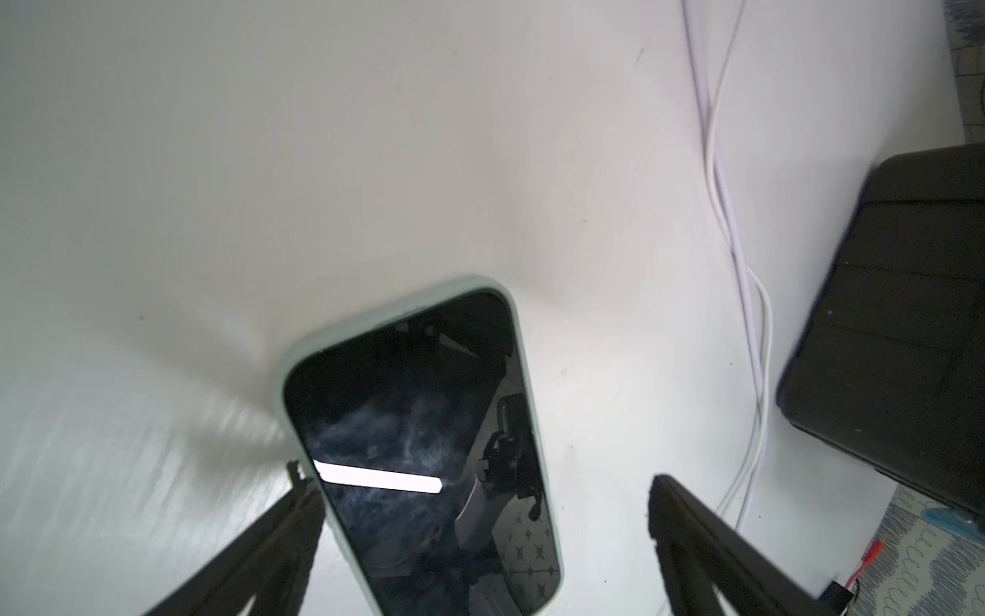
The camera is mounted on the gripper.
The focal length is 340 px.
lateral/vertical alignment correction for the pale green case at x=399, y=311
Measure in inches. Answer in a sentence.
The end effector points straight at the pale green case at x=399, y=311 after shifting 1.0 inches to the left and 1.6 inches up.
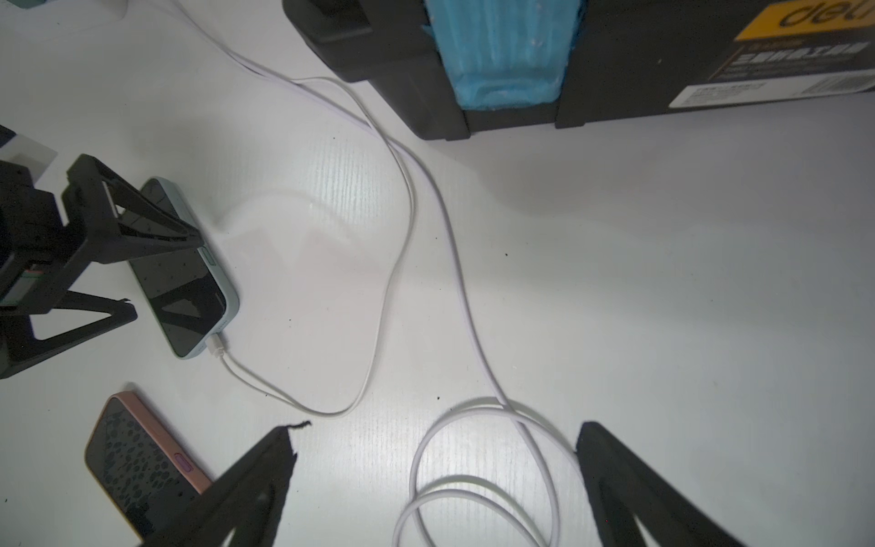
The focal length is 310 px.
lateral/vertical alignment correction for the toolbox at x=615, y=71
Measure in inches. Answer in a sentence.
The end effector points straight at the toolbox at x=615, y=71 after shifting 3.2 inches to the right and 4.0 inches up.
